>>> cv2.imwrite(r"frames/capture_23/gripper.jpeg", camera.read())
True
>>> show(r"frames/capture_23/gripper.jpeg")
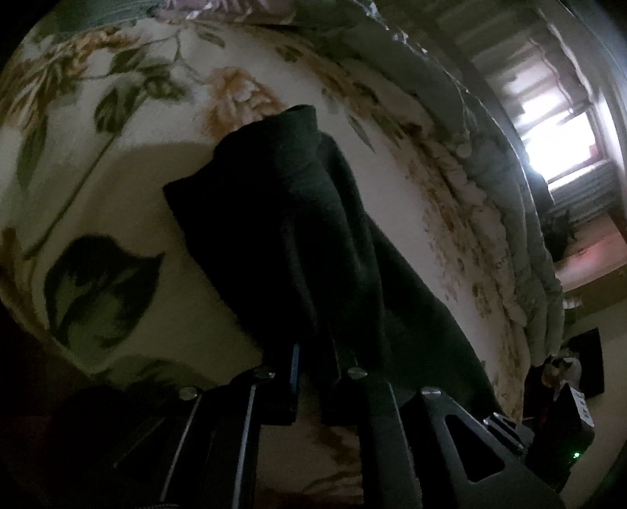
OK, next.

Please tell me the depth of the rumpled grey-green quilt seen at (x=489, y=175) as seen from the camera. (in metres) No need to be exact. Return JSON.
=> {"value_m": 0.57}
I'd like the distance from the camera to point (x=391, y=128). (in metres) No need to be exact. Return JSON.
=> {"value_m": 0.47}
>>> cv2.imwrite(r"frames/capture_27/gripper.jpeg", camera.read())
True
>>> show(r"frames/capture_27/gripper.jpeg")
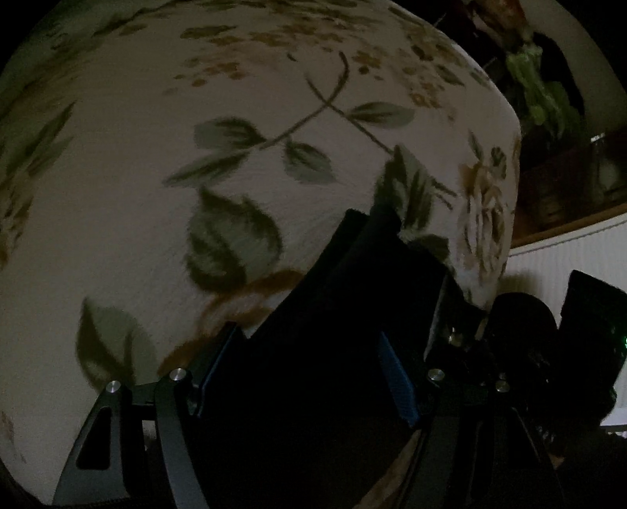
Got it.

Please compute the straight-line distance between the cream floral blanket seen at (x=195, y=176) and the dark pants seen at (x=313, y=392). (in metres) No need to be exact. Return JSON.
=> {"value_m": 0.14}
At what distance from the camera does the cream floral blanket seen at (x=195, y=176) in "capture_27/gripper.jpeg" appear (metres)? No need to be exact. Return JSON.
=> {"value_m": 0.12}
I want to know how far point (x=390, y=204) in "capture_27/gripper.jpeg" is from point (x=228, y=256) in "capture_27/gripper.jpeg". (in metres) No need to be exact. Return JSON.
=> {"value_m": 0.11}
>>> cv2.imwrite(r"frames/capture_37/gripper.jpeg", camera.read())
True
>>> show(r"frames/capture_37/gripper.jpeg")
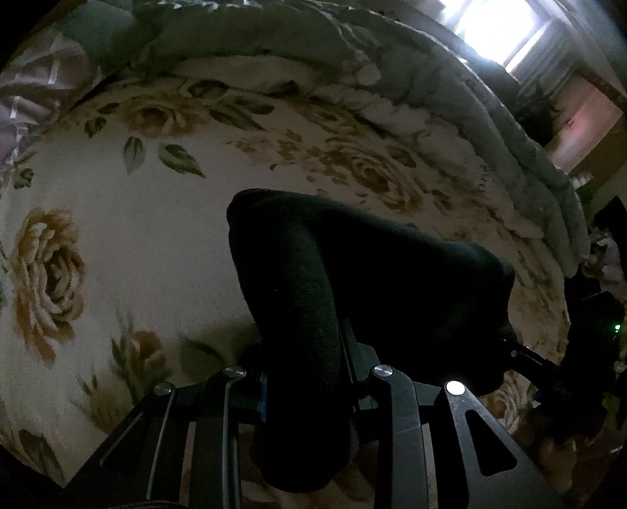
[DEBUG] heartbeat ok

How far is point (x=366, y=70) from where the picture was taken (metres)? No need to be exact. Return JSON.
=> {"value_m": 0.38}
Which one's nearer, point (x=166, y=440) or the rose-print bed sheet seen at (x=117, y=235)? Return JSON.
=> {"value": "point (x=166, y=440)"}
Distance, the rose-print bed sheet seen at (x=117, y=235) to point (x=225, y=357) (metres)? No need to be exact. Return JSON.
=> {"value_m": 0.15}
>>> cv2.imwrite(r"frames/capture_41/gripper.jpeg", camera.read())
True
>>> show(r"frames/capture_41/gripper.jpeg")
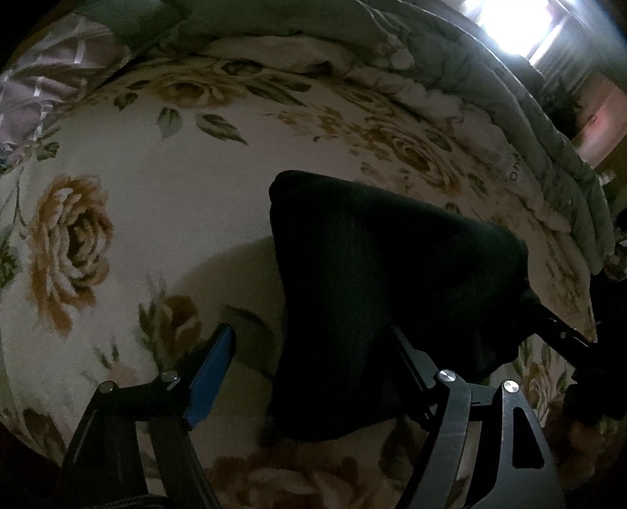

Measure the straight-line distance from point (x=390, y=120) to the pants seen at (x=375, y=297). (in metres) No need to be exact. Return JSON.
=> {"value_m": 0.37}
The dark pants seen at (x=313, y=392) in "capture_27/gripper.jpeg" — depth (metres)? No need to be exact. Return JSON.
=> {"value_m": 0.12}
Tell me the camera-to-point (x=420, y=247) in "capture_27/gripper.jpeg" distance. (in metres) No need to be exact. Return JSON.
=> {"value_m": 0.15}
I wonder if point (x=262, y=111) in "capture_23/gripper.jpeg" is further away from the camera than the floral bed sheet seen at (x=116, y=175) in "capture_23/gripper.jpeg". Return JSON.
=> {"value": true}
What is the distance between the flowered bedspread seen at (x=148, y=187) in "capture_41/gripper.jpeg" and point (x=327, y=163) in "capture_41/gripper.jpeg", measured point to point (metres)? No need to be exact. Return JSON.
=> {"value_m": 0.19}
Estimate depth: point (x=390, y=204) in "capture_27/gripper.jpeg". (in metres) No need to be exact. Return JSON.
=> {"value_m": 0.15}
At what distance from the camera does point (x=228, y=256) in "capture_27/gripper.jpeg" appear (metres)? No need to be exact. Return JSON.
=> {"value_m": 0.12}
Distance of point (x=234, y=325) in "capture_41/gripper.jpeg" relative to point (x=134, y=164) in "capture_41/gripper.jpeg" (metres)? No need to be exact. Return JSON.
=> {"value_m": 0.19}
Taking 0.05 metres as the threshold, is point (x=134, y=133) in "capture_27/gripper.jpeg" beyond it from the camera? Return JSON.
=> {"value": true}
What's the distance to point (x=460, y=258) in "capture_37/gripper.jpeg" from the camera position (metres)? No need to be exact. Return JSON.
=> {"value_m": 0.15}
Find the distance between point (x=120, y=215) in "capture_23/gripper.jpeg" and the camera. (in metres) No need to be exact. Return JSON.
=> {"value_m": 0.11}
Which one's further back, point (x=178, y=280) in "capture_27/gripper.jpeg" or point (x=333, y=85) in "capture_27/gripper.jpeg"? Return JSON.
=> {"value": "point (x=333, y=85) in \"capture_27/gripper.jpeg\""}
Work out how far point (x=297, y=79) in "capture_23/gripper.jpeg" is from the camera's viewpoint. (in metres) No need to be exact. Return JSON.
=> {"value_m": 0.31}
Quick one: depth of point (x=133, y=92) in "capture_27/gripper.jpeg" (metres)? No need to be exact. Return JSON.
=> {"value_m": 0.12}
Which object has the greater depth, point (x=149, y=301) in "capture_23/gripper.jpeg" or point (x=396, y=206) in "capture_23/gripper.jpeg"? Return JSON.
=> {"value": "point (x=396, y=206) in \"capture_23/gripper.jpeg\""}
